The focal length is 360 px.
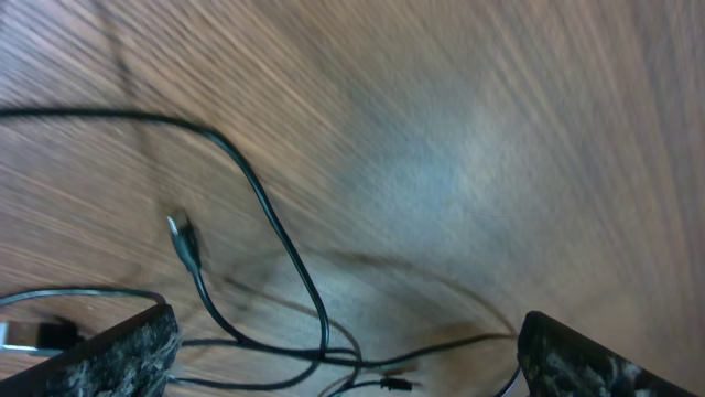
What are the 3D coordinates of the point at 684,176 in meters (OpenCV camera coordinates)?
(0.201, -0.014, 0.214)

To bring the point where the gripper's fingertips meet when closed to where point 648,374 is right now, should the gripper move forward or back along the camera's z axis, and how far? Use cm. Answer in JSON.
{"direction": "back", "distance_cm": 3.3}

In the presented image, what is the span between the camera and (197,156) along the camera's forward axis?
0.14 m

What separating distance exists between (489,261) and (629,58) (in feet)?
0.41

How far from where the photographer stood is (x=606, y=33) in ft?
0.48

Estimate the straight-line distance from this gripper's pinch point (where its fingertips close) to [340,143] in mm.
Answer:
77

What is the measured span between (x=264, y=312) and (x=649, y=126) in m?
0.23

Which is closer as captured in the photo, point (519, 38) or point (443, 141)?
point (519, 38)

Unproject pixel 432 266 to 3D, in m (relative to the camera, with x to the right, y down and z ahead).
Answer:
(0.046, 0.039, 0.209)

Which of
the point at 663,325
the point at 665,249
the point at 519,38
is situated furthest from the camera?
the point at 663,325

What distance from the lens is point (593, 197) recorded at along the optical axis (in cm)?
20.6

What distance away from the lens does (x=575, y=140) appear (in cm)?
17.6

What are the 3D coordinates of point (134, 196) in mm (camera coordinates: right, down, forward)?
(-86, -1, 139)

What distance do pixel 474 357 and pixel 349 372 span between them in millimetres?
107

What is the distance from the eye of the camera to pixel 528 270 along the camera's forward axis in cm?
23.4

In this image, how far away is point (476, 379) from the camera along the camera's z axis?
1.047ft

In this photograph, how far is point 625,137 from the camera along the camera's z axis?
183 mm

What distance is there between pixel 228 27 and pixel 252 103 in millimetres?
26

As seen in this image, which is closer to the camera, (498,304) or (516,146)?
(516,146)

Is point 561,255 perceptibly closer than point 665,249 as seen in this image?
Yes

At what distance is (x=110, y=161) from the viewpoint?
0.424ft

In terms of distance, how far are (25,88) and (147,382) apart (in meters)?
0.10

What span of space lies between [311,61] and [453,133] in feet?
0.23

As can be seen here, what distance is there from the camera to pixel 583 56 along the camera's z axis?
149 mm

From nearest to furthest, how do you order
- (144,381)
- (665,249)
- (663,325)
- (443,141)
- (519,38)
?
(144,381)
(519,38)
(443,141)
(665,249)
(663,325)

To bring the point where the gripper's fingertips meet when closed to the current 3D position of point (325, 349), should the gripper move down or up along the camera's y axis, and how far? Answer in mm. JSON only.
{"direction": "down", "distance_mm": 64}

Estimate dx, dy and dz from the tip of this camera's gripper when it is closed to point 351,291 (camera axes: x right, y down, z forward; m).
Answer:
(0.000, 0.019, 0.109)
